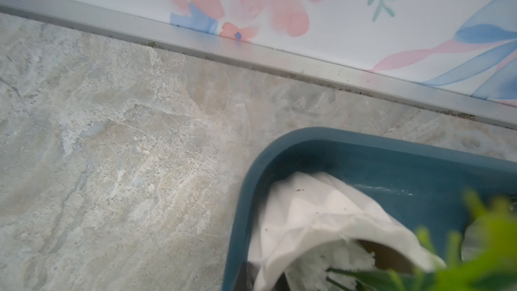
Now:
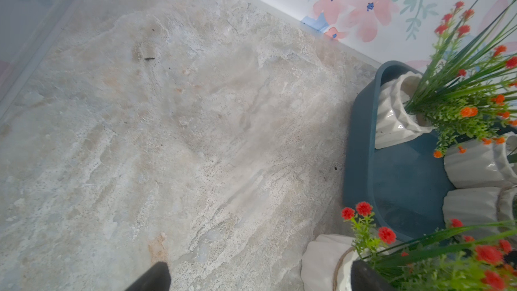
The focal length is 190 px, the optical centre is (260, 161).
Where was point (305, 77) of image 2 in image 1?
[162, 150]
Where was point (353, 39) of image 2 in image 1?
[272, 36]
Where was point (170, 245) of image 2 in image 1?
out of view
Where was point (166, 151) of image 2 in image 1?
out of view
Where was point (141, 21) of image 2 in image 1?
out of view
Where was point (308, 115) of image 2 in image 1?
[167, 226]
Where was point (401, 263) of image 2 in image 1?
out of view
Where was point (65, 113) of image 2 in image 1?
out of view
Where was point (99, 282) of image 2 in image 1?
out of view
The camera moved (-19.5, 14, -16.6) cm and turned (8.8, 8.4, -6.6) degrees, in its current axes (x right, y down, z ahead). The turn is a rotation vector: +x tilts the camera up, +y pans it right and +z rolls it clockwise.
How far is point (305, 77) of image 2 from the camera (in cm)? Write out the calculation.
Match in image 1: (162, 150)
Lens distortion: small, but non-square pixels can throw off triangulation
Depth by eye ≈ 33.0 cm
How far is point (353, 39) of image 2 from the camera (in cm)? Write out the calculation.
Match in image 1: (272, 36)
Lens distortion: small, but non-square pixels can throw off triangulation
Depth by eye ≈ 38.7 cm
